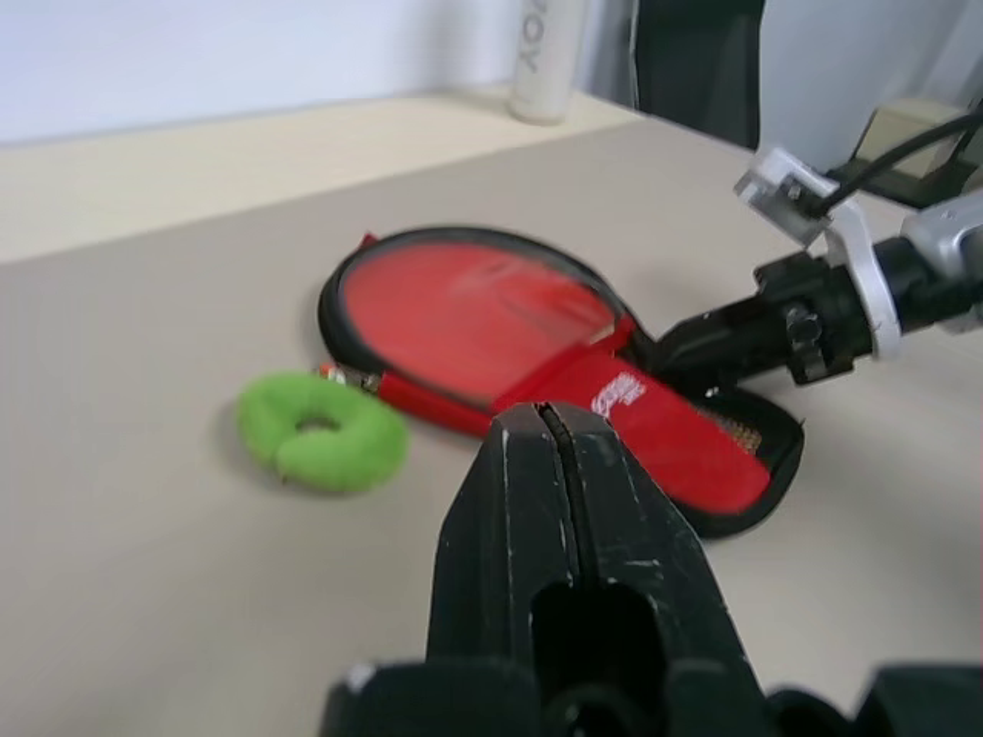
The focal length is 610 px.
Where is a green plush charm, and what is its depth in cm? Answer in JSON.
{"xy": [312, 429], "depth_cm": 27.1}
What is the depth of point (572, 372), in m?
0.310
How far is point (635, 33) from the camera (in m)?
0.997
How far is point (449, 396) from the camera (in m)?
0.292
